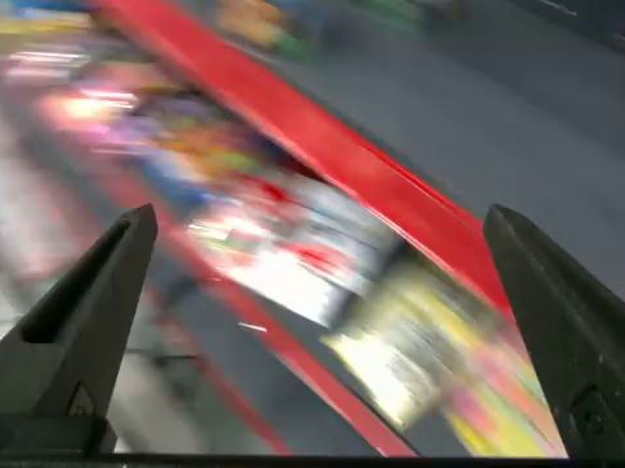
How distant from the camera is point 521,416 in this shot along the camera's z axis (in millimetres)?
509

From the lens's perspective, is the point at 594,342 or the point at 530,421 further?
the point at 530,421

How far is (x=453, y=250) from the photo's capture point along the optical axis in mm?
273

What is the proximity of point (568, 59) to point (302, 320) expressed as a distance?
44.4 centimetres

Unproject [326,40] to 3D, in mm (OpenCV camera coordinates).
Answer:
(10, -156, 345)

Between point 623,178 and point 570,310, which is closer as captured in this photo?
point 570,310

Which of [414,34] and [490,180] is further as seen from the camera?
[414,34]

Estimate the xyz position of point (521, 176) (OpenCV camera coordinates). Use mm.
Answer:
(136, -38, 291)

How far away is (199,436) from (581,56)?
2.855 ft

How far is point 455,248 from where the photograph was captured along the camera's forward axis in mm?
272

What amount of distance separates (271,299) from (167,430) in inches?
16.49

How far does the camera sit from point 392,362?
56.9cm

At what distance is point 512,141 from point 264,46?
0.640 ft

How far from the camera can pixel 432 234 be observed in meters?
0.28

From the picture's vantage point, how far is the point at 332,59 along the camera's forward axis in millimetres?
332

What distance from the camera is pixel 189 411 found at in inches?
34.71

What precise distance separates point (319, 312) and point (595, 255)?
1.328 feet

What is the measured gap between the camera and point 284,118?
0.31 metres

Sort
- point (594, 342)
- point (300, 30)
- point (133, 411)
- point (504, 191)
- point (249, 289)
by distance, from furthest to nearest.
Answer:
point (133, 411)
point (249, 289)
point (300, 30)
point (504, 191)
point (594, 342)

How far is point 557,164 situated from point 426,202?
0.349ft

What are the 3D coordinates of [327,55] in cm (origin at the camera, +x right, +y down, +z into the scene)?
(1.0, -14.0, 33.5)

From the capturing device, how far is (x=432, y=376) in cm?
55.4

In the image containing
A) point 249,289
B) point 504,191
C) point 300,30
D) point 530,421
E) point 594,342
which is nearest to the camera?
point 594,342
